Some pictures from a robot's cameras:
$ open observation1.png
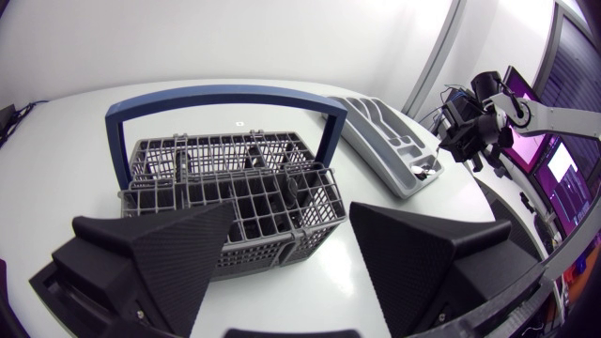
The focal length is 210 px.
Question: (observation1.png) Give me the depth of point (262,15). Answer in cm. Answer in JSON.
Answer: {"answer_cm": 56.8}

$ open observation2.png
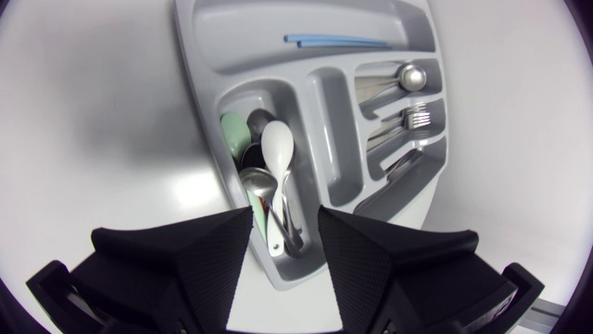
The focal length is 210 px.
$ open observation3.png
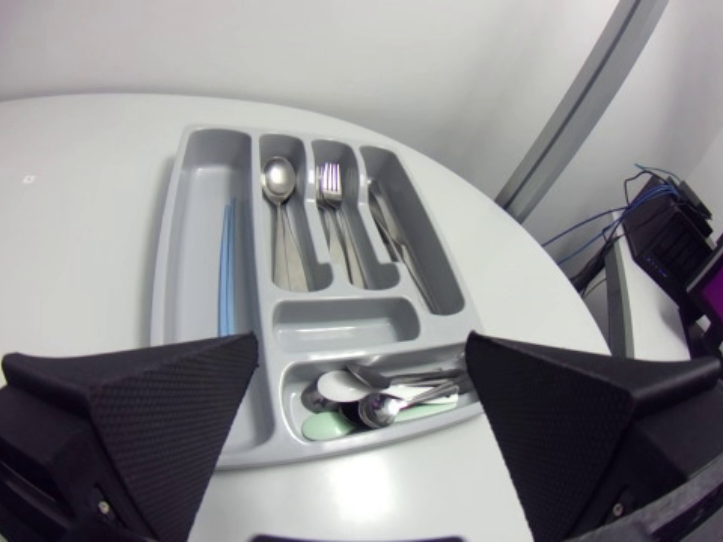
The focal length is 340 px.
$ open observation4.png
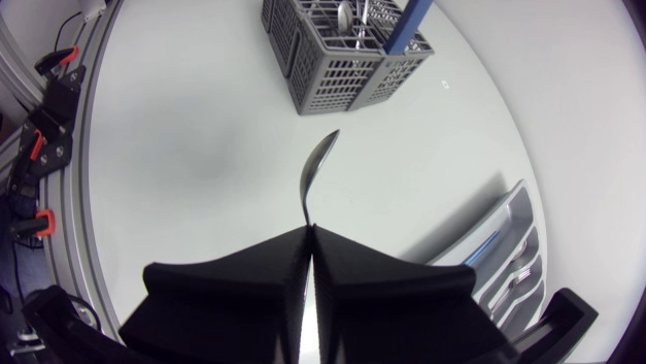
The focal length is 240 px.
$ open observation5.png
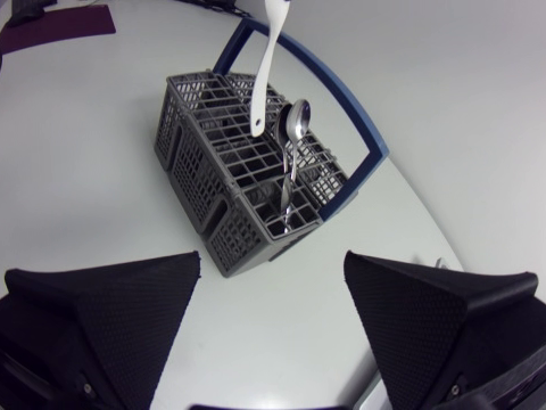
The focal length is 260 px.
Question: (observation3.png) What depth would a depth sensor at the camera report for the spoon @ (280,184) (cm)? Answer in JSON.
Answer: {"answer_cm": 38.9}

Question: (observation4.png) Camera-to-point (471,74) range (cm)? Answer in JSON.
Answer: {"answer_cm": 44.6}

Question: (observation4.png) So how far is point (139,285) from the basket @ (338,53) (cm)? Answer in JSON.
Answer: {"answer_cm": 31.3}

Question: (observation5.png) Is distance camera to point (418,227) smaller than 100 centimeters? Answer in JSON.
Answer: {"answer": true}

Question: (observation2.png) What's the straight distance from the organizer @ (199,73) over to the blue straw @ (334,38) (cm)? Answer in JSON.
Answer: {"answer_cm": 15.4}

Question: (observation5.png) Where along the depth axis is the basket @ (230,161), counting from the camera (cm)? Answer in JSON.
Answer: {"answer_cm": 23.9}

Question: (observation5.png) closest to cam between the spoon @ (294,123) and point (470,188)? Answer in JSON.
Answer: {"answer": "spoon @ (294,123)"}

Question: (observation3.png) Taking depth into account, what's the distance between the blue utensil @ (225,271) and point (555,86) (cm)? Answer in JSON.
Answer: {"answer_cm": 81.0}

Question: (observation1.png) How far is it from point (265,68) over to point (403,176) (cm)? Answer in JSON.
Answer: {"answer_cm": 56.9}

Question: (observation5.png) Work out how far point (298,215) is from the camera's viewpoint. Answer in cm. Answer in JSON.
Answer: {"answer_cm": 23.1}

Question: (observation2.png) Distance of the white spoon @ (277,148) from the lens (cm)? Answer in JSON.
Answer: {"answer_cm": 16.5}

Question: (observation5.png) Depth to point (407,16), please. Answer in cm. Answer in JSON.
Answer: {"answer_cm": 48.6}

